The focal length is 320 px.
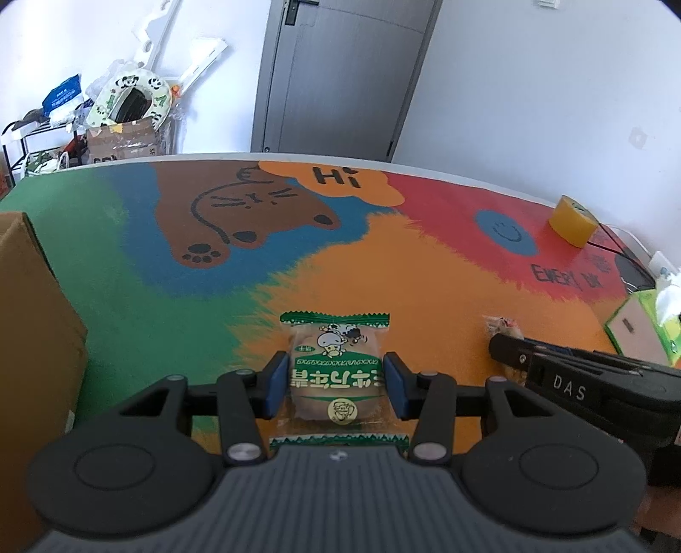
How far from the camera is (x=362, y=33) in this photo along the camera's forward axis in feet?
4.150

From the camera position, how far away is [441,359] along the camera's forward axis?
19.8cm

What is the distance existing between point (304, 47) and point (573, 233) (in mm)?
1533

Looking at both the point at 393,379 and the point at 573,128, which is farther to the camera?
the point at 573,128

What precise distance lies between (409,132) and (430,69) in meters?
0.403

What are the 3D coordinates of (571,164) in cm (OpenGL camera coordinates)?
(69.5, 35.5, -70.4)

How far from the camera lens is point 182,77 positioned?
45.40 inches

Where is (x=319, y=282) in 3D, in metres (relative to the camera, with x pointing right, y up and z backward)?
(-0.013, 0.001, -0.225)

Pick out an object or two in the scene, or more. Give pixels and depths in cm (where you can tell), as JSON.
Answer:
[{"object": "brown cardboard box", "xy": [30, 340]}, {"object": "small packet", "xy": [502, 326], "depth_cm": 20.4}, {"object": "green-and-clear cake packet", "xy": [335, 374]}]

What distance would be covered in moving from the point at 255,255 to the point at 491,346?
7.18 inches

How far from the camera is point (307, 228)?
26.5 centimetres

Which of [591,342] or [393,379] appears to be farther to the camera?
[591,342]

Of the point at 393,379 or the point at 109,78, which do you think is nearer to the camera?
the point at 393,379

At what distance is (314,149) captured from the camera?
1.747m

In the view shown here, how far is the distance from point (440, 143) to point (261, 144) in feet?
3.202

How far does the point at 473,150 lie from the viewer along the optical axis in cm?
114.3

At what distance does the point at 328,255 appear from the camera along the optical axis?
0.809 feet

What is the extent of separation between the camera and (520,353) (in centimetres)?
16.9
